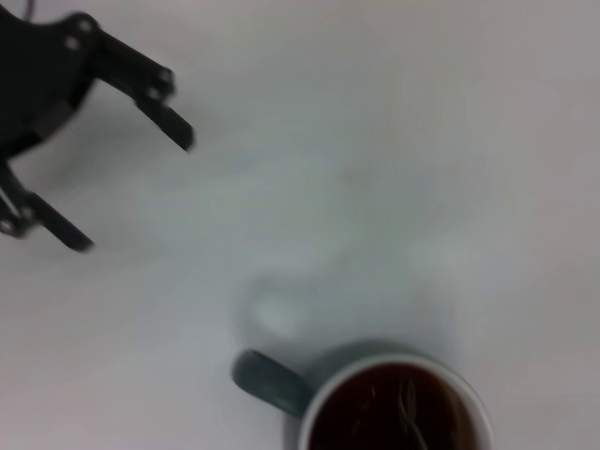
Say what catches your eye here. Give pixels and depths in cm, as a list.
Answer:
- grey cup (273, 382): 24.4 cm

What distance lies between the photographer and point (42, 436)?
0.30 meters

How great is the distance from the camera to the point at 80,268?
0.32 metres

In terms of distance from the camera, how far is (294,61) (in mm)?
353

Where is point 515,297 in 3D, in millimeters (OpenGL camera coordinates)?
(119, -41, -327)

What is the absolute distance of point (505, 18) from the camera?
0.36 meters

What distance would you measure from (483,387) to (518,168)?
0.428 ft

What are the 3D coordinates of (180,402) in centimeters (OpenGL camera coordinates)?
(-6.8, -9.5, -30.8)

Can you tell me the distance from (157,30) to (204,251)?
5.64 inches

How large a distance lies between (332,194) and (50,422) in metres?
0.20

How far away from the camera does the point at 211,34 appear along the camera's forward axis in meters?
0.35

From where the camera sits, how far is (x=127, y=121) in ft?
1.12

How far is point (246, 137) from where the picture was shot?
0.34 m

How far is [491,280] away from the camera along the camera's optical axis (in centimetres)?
32.8

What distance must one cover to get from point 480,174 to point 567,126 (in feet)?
0.21
